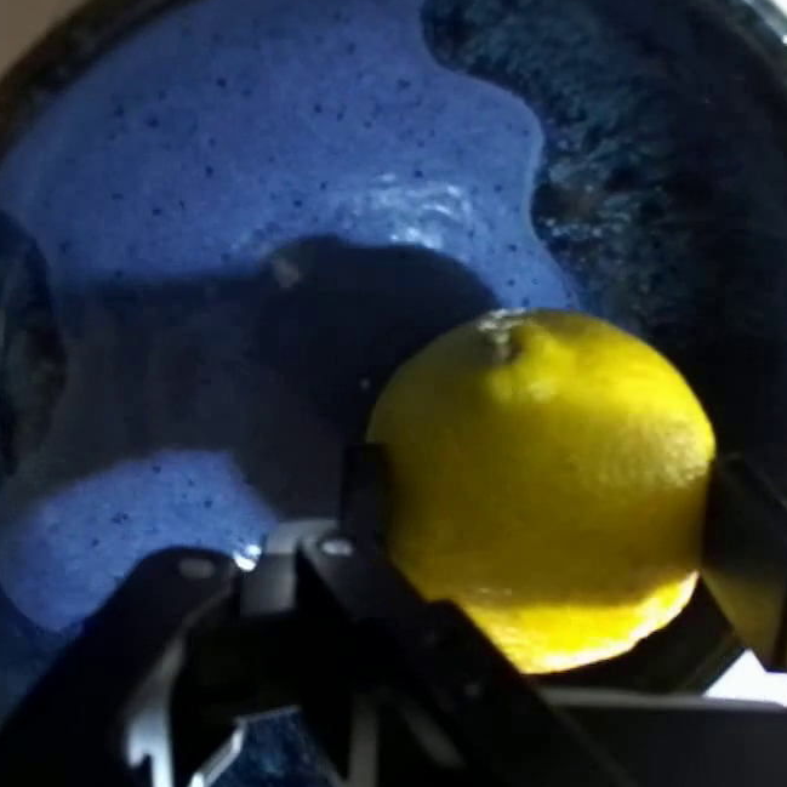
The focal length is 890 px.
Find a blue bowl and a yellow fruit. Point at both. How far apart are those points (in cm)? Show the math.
Blue bowl: pixel (188, 140), depth ≈ 16.0 cm
Yellow fruit: pixel (547, 406), depth ≈ 15.2 cm
Offset across the image ≈ 7.9 cm
Depth offset = 16.0 - 15.2 = 0.8 cm
Total distance = √(offset across the image² + depth offset²) = √(7.9² + 0.8²) = 7.9 cm
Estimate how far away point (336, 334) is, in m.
0.20
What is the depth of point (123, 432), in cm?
18.5
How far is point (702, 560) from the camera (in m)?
0.17
